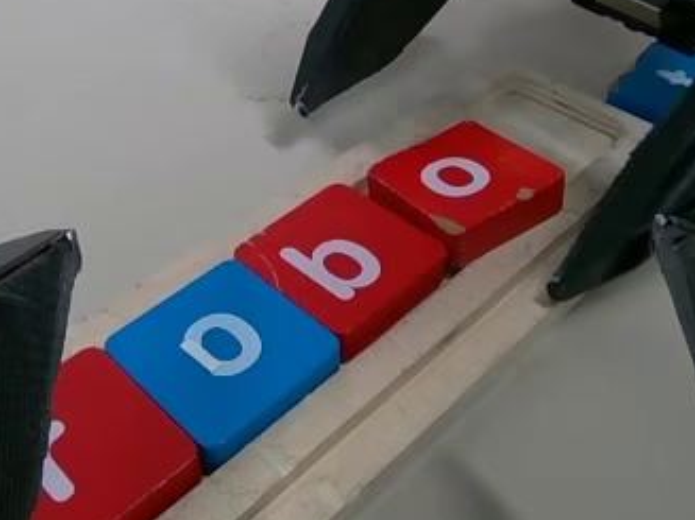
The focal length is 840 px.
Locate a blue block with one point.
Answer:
[668,85]

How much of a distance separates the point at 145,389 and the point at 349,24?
0.10 metres

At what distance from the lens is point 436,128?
0.679 ft

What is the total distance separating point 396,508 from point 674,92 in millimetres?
127

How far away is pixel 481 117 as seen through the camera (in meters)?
0.21

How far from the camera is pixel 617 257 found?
6.46 inches

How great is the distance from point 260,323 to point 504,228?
5.6 cm

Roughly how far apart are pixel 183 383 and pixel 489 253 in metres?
0.07

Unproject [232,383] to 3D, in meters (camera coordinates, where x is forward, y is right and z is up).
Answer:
(0.144, -0.020, -0.021)

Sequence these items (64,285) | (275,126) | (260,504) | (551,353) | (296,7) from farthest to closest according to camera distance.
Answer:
(296,7), (275,126), (551,353), (260,504), (64,285)

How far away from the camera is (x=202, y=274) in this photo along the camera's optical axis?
160mm

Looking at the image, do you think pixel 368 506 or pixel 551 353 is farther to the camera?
pixel 551 353

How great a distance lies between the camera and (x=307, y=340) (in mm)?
150

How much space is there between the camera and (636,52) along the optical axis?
0.792 ft

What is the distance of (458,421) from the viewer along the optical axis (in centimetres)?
15.2

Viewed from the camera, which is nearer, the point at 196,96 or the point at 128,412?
the point at 128,412

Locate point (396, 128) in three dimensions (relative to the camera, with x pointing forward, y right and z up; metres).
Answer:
(0.211, 0.012, 0.034)

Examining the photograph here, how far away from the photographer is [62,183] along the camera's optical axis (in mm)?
195
